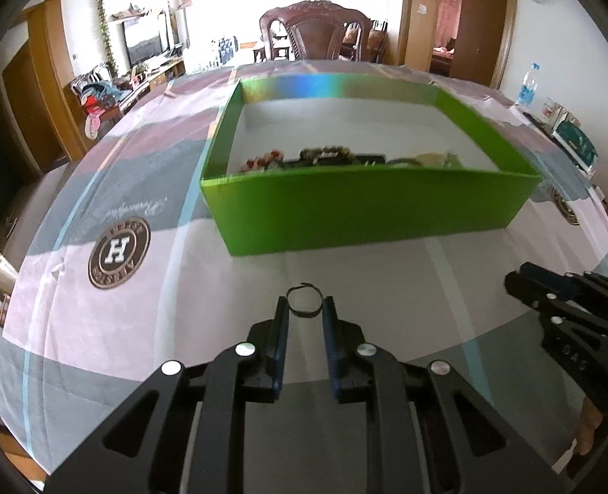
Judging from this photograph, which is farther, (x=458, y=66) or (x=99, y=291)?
(x=458, y=66)

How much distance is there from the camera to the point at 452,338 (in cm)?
13.8

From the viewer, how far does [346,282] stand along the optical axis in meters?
0.166

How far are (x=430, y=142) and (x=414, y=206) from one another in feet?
0.637

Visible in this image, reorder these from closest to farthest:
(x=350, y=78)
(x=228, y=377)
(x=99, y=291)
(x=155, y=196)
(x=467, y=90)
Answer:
(x=228, y=377), (x=99, y=291), (x=155, y=196), (x=350, y=78), (x=467, y=90)

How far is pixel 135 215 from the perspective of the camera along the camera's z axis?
208mm

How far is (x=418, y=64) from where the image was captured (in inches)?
61.88

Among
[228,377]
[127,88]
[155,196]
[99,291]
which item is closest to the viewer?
[228,377]

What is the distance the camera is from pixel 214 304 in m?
0.156

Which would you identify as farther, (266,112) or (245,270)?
(266,112)

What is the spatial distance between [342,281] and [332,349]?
8.8 cm

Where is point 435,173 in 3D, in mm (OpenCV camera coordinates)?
(80, -45, 128)

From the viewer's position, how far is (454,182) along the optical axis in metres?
0.135

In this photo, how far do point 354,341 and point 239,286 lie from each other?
0.102m

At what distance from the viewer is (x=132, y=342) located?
0.135 meters

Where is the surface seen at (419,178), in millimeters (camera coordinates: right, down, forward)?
(69, -41, 131)

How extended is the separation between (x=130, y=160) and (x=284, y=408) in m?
0.364

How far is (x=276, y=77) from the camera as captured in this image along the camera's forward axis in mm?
239

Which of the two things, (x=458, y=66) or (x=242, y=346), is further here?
(x=458, y=66)

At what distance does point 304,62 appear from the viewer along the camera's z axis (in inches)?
21.71

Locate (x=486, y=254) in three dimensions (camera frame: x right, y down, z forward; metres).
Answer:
(0.166, 0.008, 0.176)

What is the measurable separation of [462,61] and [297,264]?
354.2cm

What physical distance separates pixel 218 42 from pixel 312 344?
511.1 centimetres
